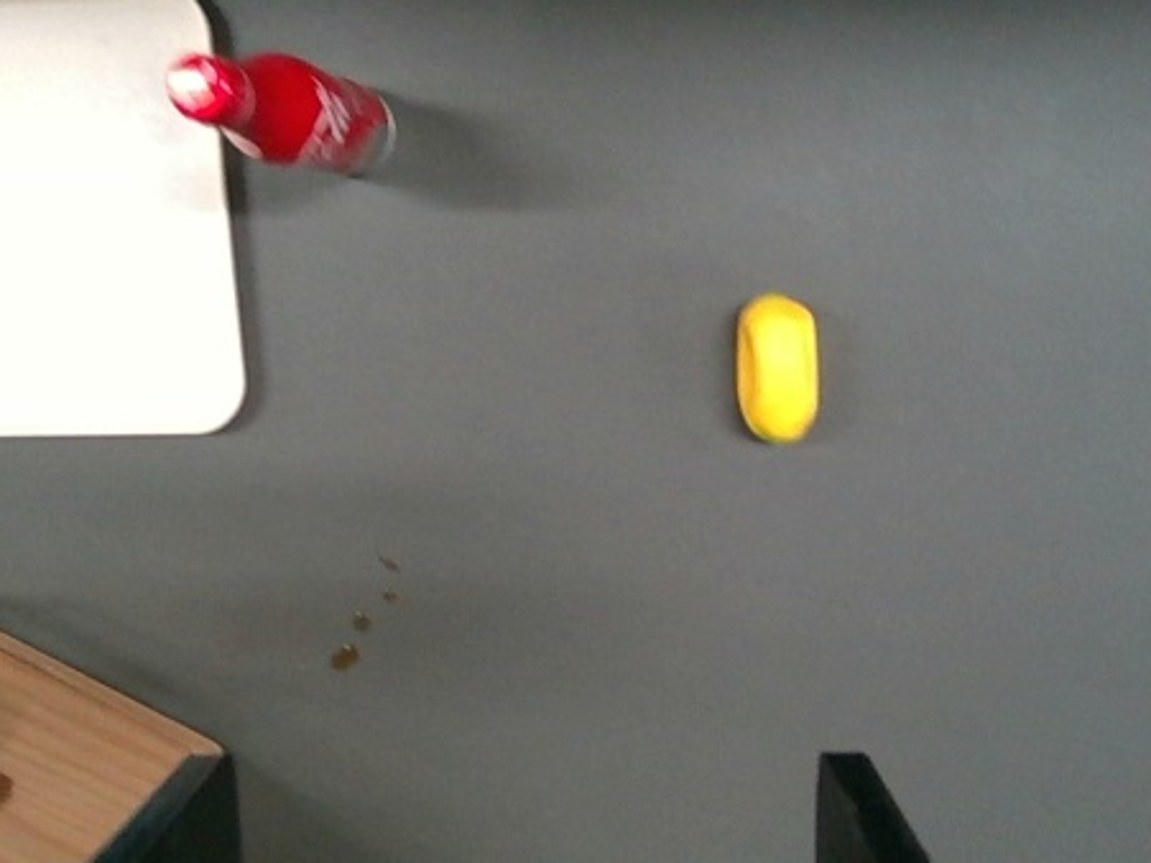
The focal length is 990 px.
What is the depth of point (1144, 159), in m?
0.537
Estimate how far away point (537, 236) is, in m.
0.573
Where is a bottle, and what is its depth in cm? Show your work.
Position in the image: (274, 103)
Endpoints: (262, 160), (296, 58)
Apparent span = sqrt((296 - 262)^2 + (160 - 58)^2) = 108 px
True span ≈ 5.0 cm
Distance from the camera = focal length * true span / apparent span = 990 * 5.0 / 108 = 45.8 cm
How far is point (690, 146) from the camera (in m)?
0.556
